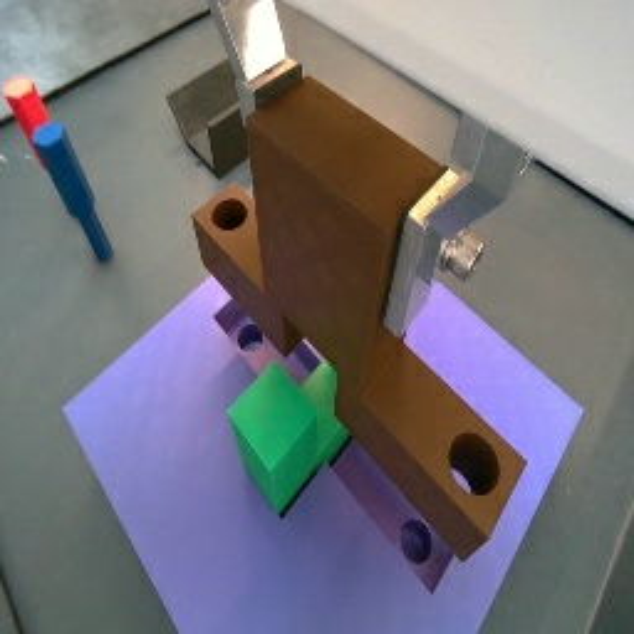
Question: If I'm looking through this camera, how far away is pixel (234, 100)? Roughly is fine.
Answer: Close to 18 in.

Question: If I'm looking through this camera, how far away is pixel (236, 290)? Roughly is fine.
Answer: Close to 9 in.

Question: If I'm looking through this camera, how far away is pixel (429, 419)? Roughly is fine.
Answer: Close to 6 in.

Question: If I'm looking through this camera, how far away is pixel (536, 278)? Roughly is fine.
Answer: Close to 14 in.

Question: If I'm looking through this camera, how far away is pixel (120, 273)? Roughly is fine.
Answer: Close to 14 in.

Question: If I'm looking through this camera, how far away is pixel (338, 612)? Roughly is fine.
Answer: Close to 8 in.

